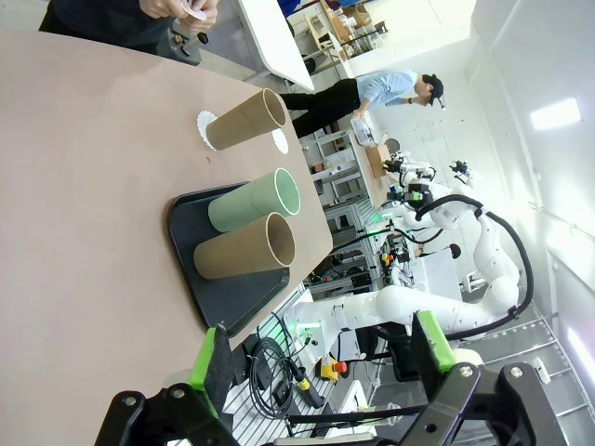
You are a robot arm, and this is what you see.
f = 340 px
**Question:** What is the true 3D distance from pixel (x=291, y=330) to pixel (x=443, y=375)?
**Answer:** 101.5 cm.

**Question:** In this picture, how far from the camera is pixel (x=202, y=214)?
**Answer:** 61.4 cm.

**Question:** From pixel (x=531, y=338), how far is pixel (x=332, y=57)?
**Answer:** 449.5 cm.

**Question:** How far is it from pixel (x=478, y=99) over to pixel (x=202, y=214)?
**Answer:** 567.3 cm.

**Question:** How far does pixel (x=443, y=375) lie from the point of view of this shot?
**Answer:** 9.0 cm.

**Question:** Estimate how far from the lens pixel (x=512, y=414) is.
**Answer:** 7.3 cm.

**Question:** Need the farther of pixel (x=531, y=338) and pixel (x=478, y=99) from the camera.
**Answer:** Pixel (x=478, y=99).

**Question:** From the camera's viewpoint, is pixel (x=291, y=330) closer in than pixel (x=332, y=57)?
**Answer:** Yes.

